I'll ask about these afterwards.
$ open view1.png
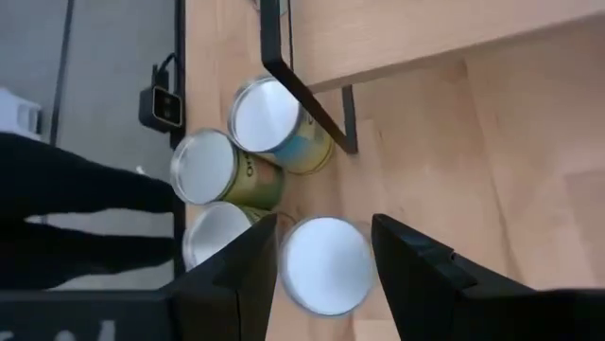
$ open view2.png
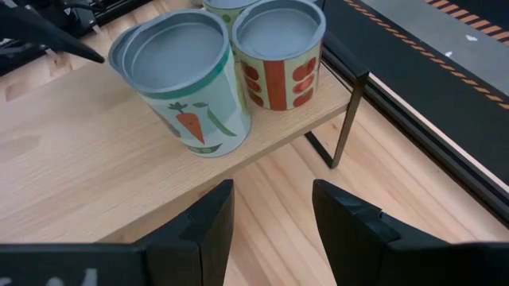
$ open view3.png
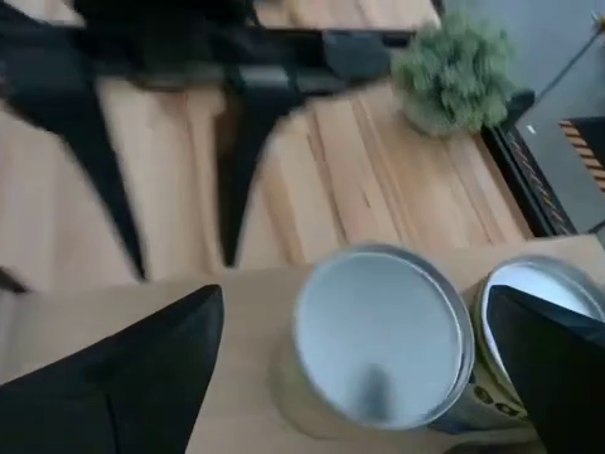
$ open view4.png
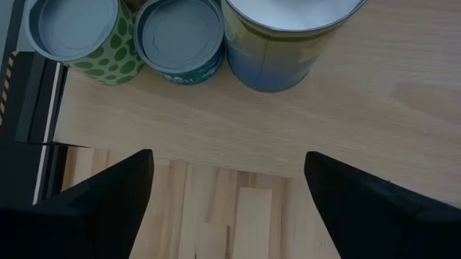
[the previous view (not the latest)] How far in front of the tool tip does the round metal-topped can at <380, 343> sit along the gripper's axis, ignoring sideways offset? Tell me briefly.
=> 2.9 centimeters forward.
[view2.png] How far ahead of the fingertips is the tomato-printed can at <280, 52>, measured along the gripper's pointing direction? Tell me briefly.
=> Something like 9.5 centimeters.
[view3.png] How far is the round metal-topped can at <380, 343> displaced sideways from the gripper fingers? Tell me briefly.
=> It's 1.0 centimeters right.
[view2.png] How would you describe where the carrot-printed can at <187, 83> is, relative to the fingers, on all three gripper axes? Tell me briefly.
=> 4.4 centimeters left, 3.9 centimeters up and 3.9 centimeters forward, gripper frame.
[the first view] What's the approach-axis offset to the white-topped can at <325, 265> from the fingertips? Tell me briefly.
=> Something like 7.4 centimeters.
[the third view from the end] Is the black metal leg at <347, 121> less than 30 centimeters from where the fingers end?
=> yes
